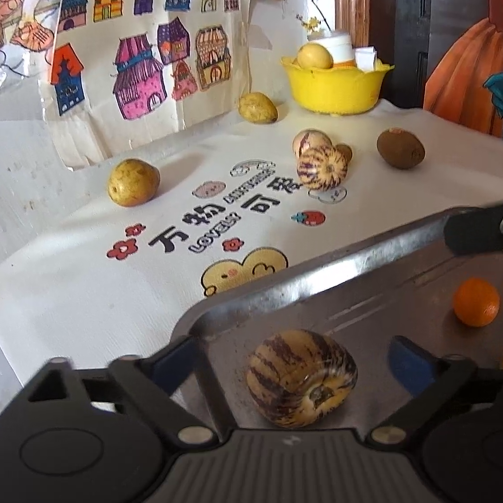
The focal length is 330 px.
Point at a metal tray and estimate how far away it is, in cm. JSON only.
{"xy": [381, 287], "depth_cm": 23.8}
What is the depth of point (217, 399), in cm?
17.1
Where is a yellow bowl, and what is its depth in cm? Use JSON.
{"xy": [334, 90], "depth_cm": 51.8}
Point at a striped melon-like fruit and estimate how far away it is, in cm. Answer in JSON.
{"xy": [300, 373], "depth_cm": 13.9}
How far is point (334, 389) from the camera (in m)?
0.149
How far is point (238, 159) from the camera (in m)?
0.429
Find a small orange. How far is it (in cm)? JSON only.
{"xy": [475, 301], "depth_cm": 19.4}
